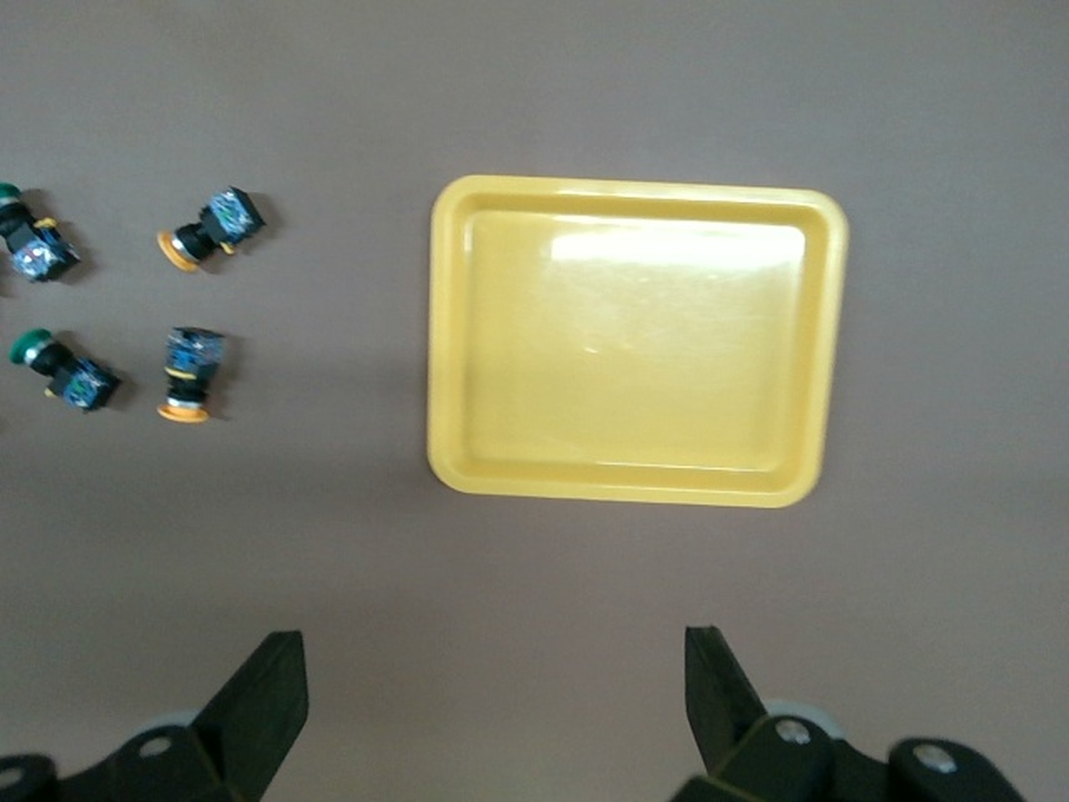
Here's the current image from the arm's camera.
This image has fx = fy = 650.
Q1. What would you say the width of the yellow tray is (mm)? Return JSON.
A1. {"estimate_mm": 334}

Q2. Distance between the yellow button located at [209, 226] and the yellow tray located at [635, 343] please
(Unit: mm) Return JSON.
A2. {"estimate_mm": 368}

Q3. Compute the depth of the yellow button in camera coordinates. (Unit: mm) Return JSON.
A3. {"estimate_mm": 527}

